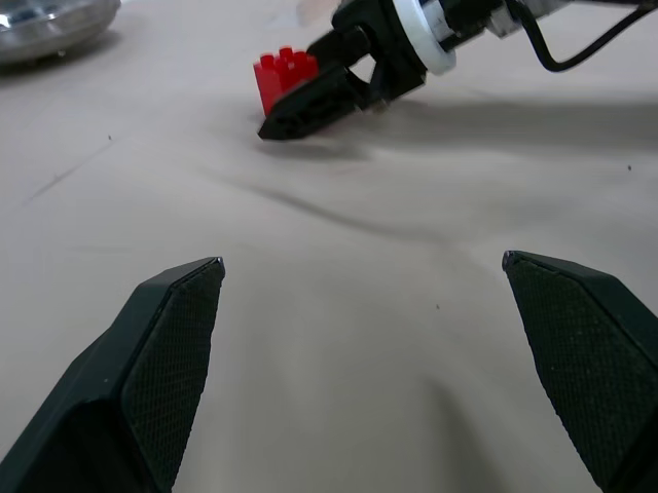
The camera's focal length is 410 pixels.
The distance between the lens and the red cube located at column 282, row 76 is 24 centimetres.
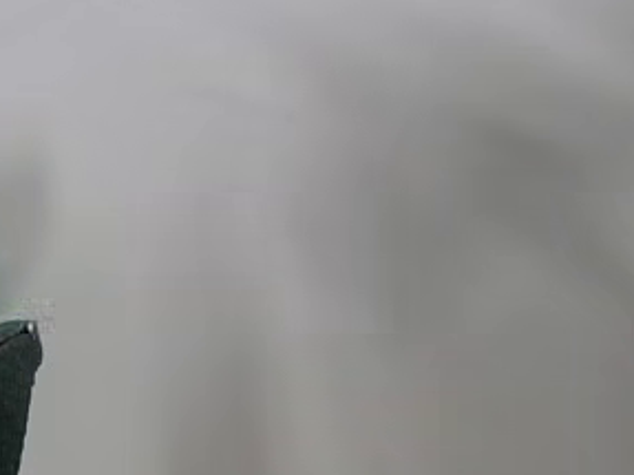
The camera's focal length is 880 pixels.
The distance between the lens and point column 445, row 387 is 17 centimetres.
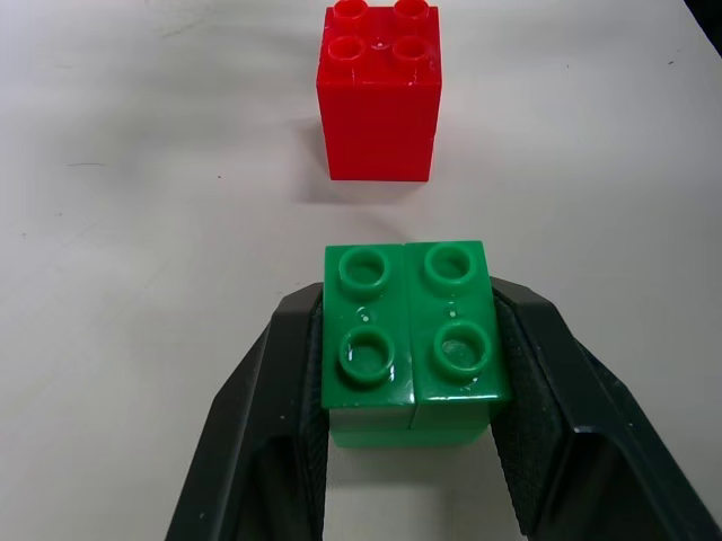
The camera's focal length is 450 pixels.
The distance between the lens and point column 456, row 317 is 8 centimetres.
